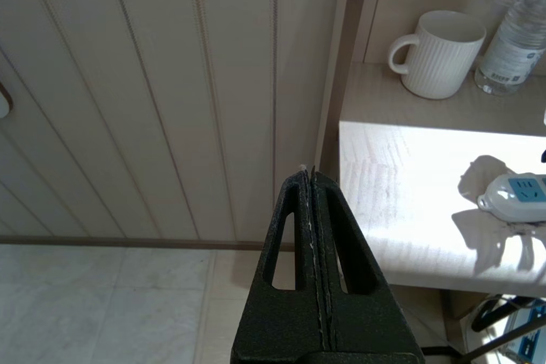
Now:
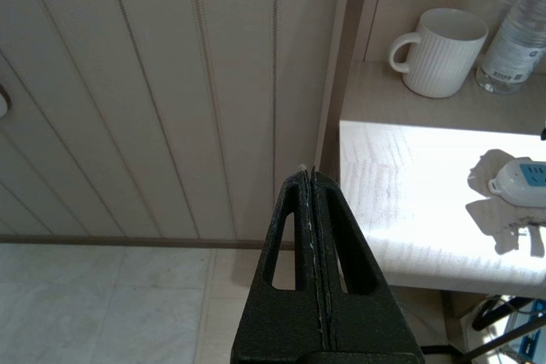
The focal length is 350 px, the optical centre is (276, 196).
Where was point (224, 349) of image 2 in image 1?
[224, 350]
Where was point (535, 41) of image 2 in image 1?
[532, 43]
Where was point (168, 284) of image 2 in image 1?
[168, 285]
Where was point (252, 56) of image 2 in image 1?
[252, 58]
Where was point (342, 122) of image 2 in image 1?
[341, 123]
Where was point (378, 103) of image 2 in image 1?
[377, 104]
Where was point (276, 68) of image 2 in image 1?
[276, 69]
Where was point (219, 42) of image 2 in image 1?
[219, 44]
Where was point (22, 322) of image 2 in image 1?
[22, 323]
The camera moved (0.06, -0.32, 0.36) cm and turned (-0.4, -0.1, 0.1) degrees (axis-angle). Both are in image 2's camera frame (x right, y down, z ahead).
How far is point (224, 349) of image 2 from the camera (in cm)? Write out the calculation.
Same point in image 1: (224, 350)
Lens distortion: small
Without the rotation = (224, 350) rotated by (0.4, 0.1, -0.1) degrees = (225, 347)
Disparity in y = 347 - 349 = -2 px, too small to triangulate
Depth ≈ 100.4 cm
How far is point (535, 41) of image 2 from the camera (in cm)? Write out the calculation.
Same point in image 1: (532, 43)
Lens distortion: small
Without the rotation = (532, 43) rotated by (0.4, 0.1, -0.1) degrees = (533, 39)
Disparity in x = 533 - 535 = -2 px, too small to triangulate
Depth ≈ 47.4 cm
